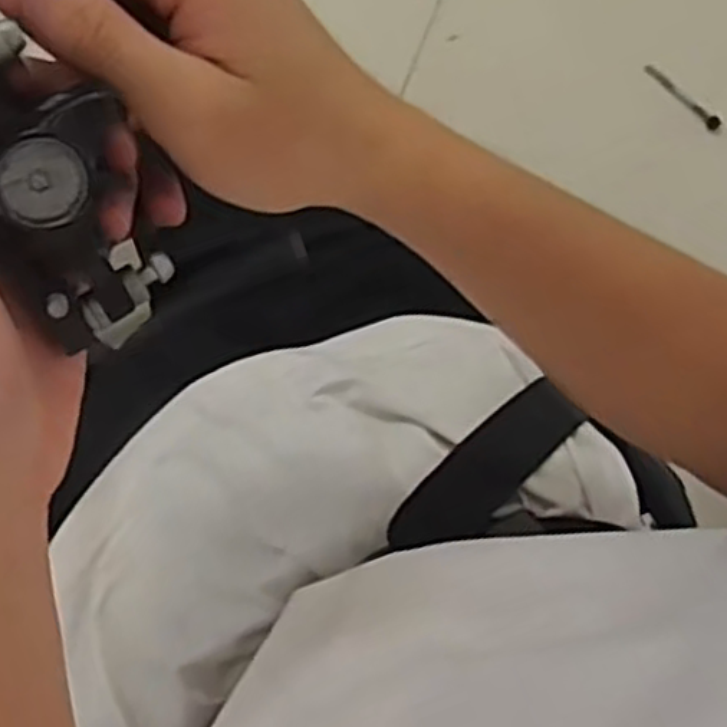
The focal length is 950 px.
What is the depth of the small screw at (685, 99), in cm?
117.4
